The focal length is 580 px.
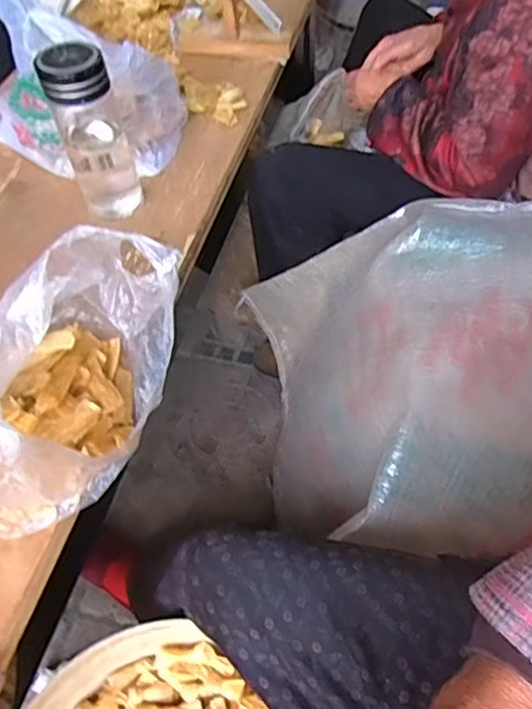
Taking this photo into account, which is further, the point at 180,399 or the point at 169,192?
the point at 180,399

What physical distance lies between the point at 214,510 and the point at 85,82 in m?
0.674

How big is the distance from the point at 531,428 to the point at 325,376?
281 millimetres

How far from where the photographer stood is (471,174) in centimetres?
76.2

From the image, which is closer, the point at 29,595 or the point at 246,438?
the point at 29,595

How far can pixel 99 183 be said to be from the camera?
2.436 feet

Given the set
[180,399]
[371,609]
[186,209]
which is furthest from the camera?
[180,399]

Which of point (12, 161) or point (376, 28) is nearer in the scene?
point (12, 161)

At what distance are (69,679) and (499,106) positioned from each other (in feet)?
2.580

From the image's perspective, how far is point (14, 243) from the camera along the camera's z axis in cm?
72.1

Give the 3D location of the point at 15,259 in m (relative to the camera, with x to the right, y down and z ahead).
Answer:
(-0.289, -0.108, 0.704)

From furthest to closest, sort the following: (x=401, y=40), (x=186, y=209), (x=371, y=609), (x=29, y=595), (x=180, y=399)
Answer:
(x=180, y=399) → (x=401, y=40) → (x=186, y=209) → (x=29, y=595) → (x=371, y=609)

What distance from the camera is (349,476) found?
0.707 m

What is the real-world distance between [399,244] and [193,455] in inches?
21.04

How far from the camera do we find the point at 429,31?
971 mm

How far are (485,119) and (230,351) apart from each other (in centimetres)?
65.1

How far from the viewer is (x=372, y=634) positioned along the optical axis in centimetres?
40.1

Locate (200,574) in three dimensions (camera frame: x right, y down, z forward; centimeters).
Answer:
(-5.4, 18.2, 46.7)

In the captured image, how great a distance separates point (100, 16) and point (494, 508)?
990 millimetres

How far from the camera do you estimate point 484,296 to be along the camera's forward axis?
2.137ft

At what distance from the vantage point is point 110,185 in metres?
0.749

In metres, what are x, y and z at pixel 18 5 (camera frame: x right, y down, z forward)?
(-0.325, -0.459, 0.834)

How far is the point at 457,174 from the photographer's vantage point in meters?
0.778
